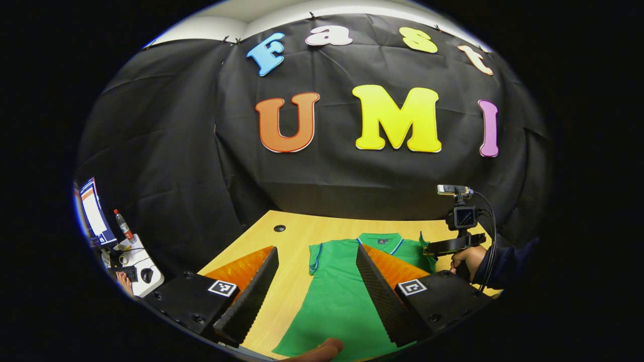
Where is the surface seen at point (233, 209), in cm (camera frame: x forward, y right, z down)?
(82.0, -50.5, 16.9)

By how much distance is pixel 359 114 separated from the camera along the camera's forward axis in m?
0.563

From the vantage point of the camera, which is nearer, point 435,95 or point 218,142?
point 435,95

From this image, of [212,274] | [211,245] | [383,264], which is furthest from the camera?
[211,245]

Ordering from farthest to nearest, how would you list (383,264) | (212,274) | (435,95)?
1. (435,95)
2. (383,264)
3. (212,274)

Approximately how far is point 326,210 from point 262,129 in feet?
1.696

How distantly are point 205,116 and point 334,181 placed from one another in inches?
30.55

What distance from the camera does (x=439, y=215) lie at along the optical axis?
0.565 m

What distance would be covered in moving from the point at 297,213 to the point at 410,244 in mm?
517

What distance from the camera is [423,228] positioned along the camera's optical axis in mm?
553

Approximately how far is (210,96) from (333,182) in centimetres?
86.1

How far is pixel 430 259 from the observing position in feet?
1.079

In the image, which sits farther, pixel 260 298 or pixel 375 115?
pixel 375 115

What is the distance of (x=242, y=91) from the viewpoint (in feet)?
2.147

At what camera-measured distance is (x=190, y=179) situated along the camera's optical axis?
0.592 m

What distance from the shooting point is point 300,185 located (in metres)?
0.694

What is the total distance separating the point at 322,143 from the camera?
2.065 ft

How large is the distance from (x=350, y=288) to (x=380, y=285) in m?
0.350

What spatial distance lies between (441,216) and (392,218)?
24.1 centimetres

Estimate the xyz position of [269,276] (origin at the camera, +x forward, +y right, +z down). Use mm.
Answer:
(108, -42, 88)

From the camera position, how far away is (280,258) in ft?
1.506

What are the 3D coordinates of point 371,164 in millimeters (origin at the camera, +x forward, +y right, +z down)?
(592, 192, -82)
